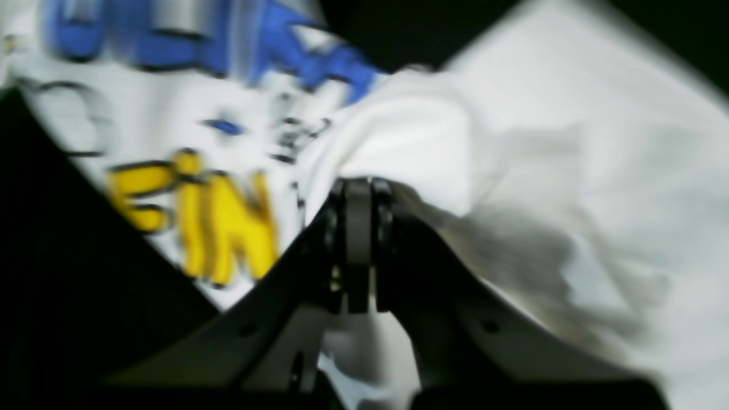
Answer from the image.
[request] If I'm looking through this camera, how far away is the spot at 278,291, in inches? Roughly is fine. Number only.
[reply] 3
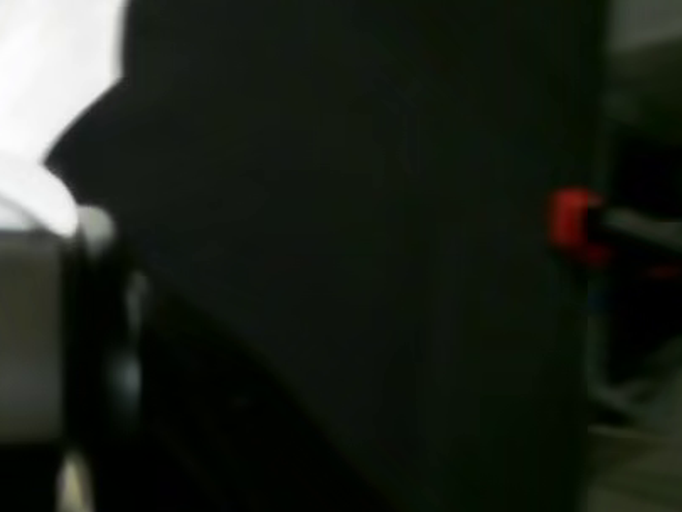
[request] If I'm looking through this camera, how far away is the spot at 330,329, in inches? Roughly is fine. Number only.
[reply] 14
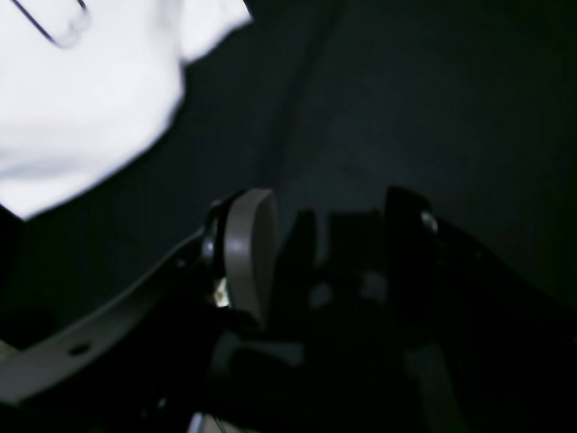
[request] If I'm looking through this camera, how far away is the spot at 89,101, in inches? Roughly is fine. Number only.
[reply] 10
